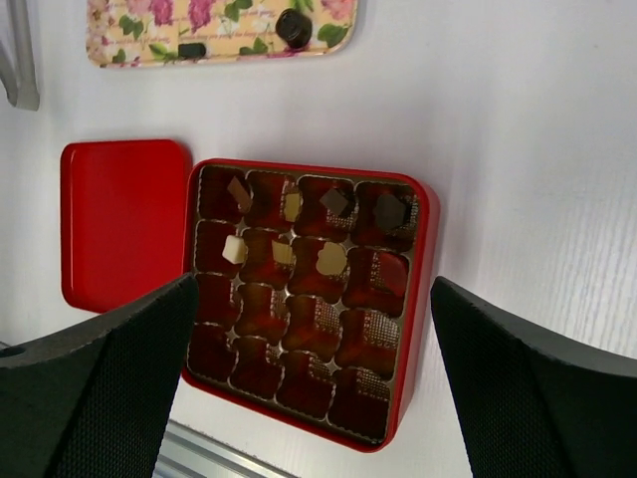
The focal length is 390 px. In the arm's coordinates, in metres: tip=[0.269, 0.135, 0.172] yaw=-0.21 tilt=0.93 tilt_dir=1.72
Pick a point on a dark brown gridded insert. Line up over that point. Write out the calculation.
Dark brown gridded insert: pixel (304, 343)
Where the gripper would land: (398, 260)
Error right in the image ≈ -0.070 m
Error up in the image ≈ -0.065 m
Image right, in the arm's axes = (cos(yaw), sin(yaw)) = (cos(-0.21), sin(-0.21)) = (0.978, -0.208)
Image up, in the arm's axes = (-sin(yaw), cos(yaw)) = (0.208, 0.978)
Move = error right × image right + error up × image up = -0.070 × (0.978, -0.208) + (-0.065) × (0.208, 0.978) = (-0.082, -0.049) m
New position = tip + move = (0.269, 0.135) + (-0.082, -0.049) = (0.187, 0.086) m
Distance to move = √((-0.082)² + (-0.049)²) = 0.096 m
Lined up to begin with (within 0.02 m)? 0.096 ≥ 0.02, so no
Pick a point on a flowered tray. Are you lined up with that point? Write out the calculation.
Flowered tray: pixel (129, 32)
Where the gripper would land: (398, 260)
Error right in the image ≈ -0.277 m
Error up in the image ≈ 0.218 m
Image right, in the arm's axes = (cos(yaw), sin(yaw)) = (cos(-0.21), sin(-0.21)) = (0.978, -0.208)
Image up, in the arm's axes = (-sin(yaw), cos(yaw)) = (0.208, 0.978)
Move = error right × image right + error up × image up = -0.277 × (0.978, -0.208) + 0.218 × (0.208, 0.978) = (-0.226, 0.271) m
New position = tip + move = (0.269, 0.135) + (-0.226, 0.271) = (0.043, 0.406) m
Distance to move = √((-0.226)² + 0.271²) = 0.353 m
Lined up (within 0.02 m)? 0.353 ≥ 0.02, so no
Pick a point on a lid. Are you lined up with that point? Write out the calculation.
Lid: pixel (122, 191)
Where the gripper would land: (398, 260)
Error right in the image ≈ -0.300 m
Error up in the image ≈ 0.060 m
Image right, in the arm's axes = (cos(yaw), sin(yaw)) = (cos(-0.21), sin(-0.21)) = (0.978, -0.208)
Image up, in the arm's axes = (-sin(yaw), cos(yaw)) = (0.208, 0.978)
Move = error right × image right + error up × image up = -0.300 × (0.978, -0.208) + 0.060 × (0.208, 0.978) = (-0.281, 0.121) m
New position = tip + move = (0.269, 0.135) + (-0.281, 0.121) = (-0.012, 0.256) m
Distance to move = √((-0.281)² + 0.121²) = 0.306 m
Lined up (within 0.02 m)? 0.306 ≥ 0.02, so no
